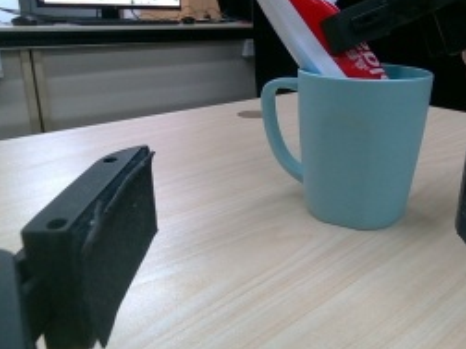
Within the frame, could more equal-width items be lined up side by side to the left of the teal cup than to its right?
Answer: Yes.
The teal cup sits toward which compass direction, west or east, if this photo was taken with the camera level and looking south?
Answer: West.
